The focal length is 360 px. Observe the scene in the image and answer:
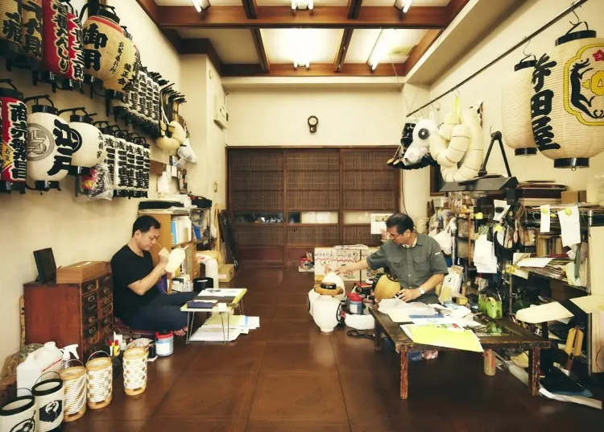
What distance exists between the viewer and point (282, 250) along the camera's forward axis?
7.12m

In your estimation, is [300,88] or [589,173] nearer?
[589,173]

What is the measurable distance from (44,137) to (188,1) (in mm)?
3276

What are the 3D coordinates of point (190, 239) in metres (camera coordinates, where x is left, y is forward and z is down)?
(1.45, 4.68, 0.31)

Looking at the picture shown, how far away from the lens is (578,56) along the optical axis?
6.53 ft

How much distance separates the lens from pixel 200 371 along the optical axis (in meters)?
2.69

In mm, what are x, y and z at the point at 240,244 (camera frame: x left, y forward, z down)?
(1223, 7121, 567)

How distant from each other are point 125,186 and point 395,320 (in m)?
2.50

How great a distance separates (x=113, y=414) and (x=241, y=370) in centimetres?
88

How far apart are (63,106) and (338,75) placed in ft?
16.3

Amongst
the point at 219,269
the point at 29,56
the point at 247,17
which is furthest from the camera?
the point at 219,269

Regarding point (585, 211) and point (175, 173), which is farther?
point (175, 173)

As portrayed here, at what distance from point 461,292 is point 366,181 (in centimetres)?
322

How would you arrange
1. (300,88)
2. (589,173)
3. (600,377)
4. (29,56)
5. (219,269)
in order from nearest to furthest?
(29,56) → (600,377) → (589,173) → (219,269) → (300,88)

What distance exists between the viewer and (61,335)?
236cm

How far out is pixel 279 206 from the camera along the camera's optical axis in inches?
280

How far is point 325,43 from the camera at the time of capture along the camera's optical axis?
5.70 meters

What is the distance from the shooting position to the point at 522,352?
9.08 ft

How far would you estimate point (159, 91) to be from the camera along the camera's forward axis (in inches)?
160

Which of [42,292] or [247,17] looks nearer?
[42,292]

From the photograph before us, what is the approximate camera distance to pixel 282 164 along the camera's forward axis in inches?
280

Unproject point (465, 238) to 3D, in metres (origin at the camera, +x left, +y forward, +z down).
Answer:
(-2.03, 4.44, 0.28)

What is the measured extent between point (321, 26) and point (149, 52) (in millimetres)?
2171
